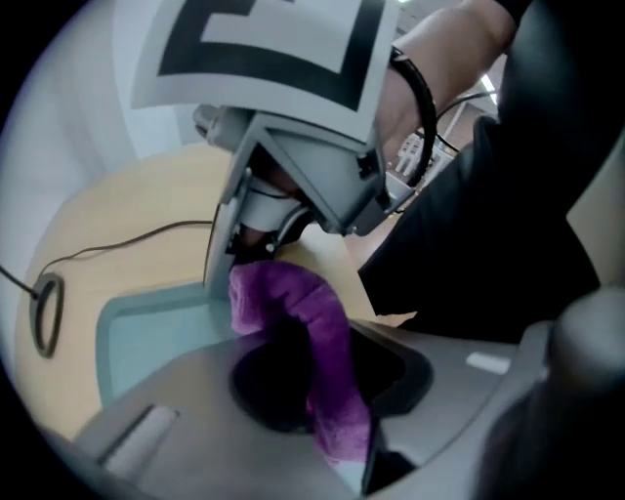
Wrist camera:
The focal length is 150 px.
Estimate the camera's range to pixel column 208, row 302. (in centimeters) Roughly is fine.
11
From pixel column 345, row 273, how far is pixel column 191, row 246? (in centimeters) Roughly is fine.
17
Check whether pixel column 345, row 273 lies at a greater depth than pixel column 225, row 338.
Yes
Camera distance of pixel column 188, row 252? (in centimeters) Roughly is fine.
13
Depth to pixel column 194, row 305, please. (in centimeters) Roughly is fine.
10
